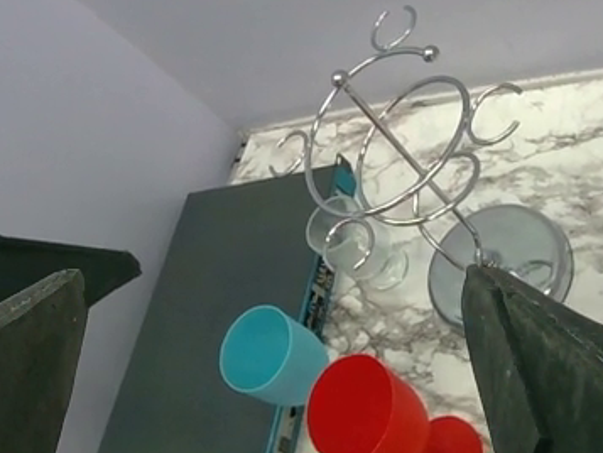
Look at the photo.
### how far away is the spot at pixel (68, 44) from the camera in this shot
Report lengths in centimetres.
around 90 centimetres

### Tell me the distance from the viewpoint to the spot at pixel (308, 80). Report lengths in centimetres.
around 93 centimetres

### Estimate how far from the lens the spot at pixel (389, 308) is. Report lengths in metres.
around 0.75 metres

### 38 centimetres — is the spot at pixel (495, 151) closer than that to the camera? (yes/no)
no

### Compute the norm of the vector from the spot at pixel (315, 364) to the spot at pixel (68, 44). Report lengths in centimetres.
around 58 centimetres

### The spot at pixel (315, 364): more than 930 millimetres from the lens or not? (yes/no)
no

